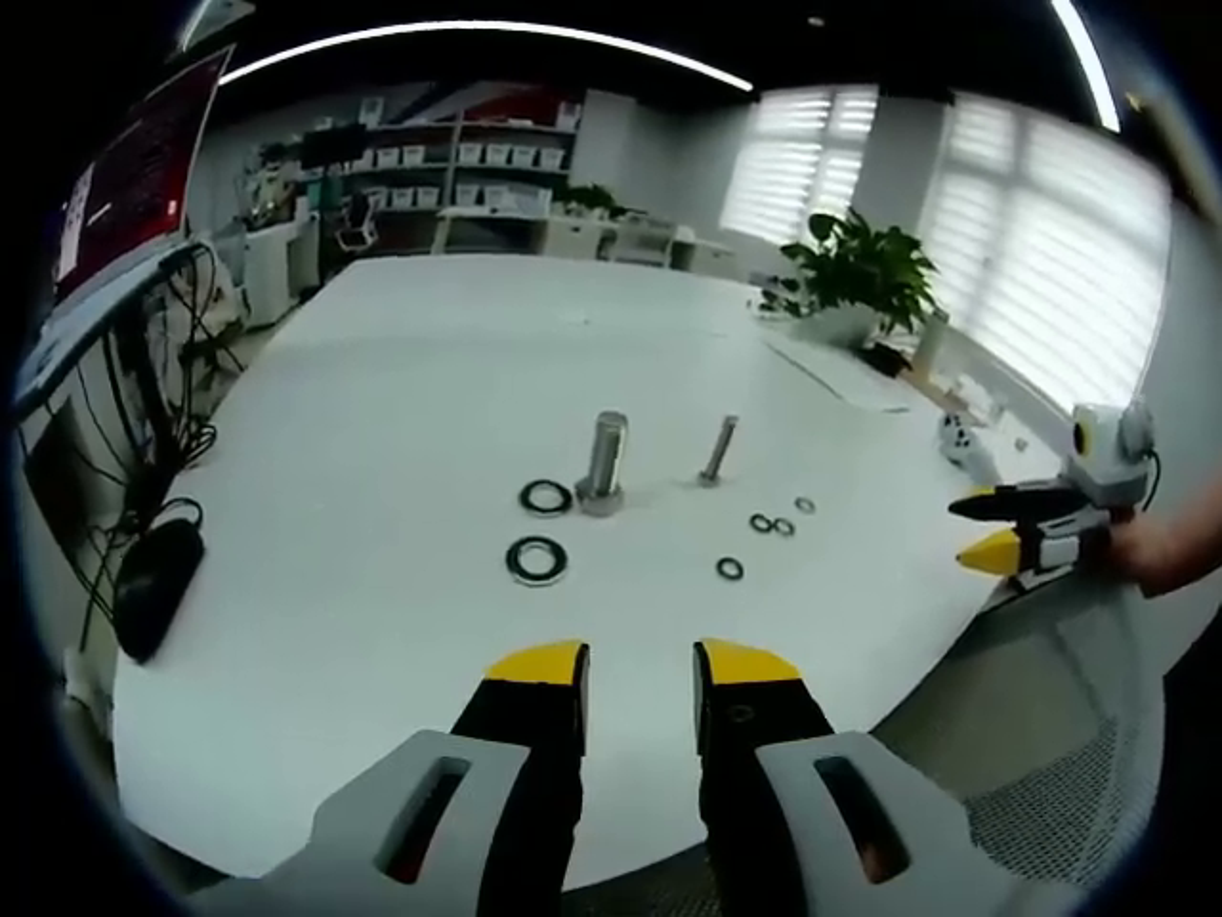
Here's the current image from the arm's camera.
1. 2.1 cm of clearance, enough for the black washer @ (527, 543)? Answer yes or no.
no
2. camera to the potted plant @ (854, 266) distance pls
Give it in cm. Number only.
77.6
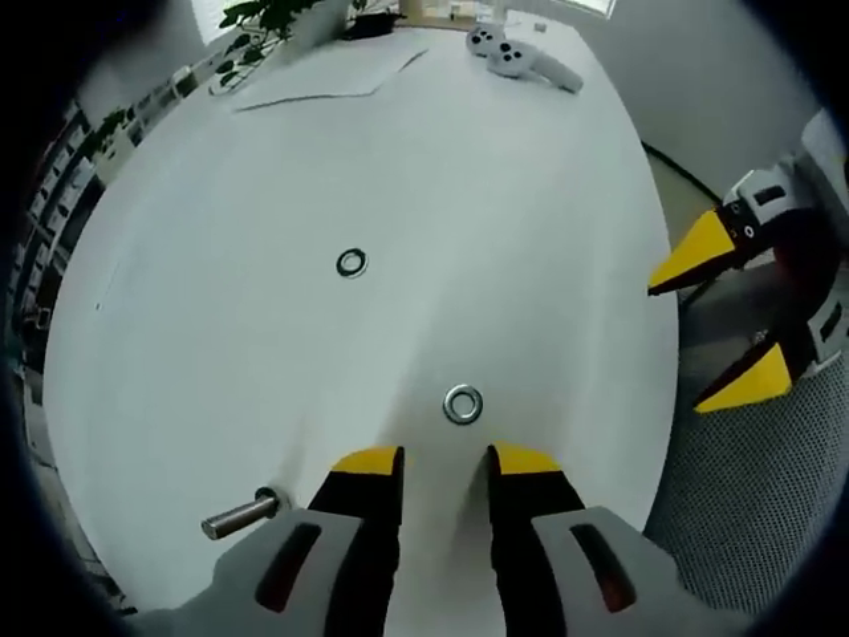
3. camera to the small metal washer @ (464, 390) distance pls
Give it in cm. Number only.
13.7
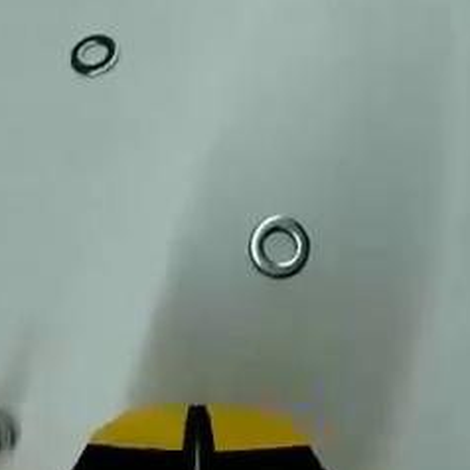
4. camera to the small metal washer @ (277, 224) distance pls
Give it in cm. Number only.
13.5
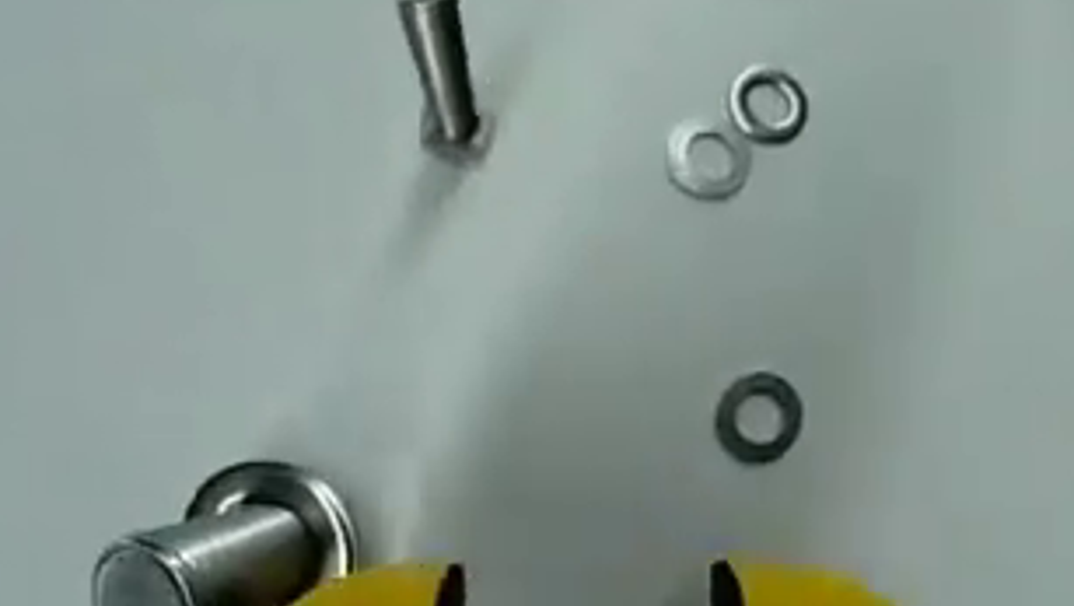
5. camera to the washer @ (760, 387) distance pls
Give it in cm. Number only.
15.5
